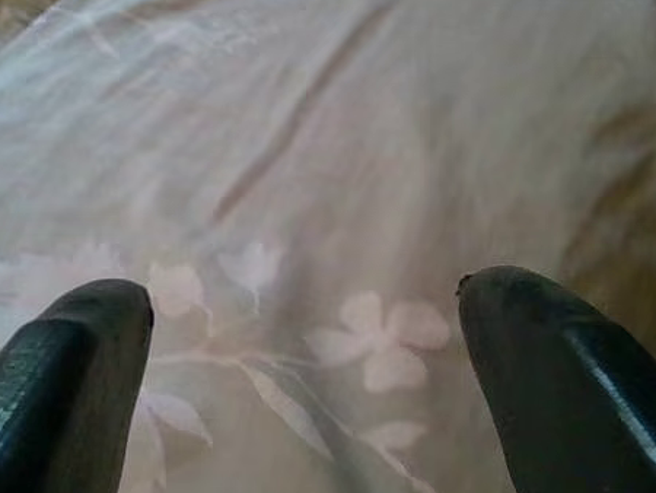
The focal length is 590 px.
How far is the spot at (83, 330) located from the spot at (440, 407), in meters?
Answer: 0.133 meters
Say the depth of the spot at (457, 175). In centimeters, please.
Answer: 22.9 centimeters
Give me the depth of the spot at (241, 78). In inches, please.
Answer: 10.9 inches
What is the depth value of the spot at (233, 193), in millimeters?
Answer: 236 millimeters
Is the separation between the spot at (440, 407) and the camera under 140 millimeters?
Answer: no
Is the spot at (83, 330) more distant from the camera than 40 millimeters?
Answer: yes
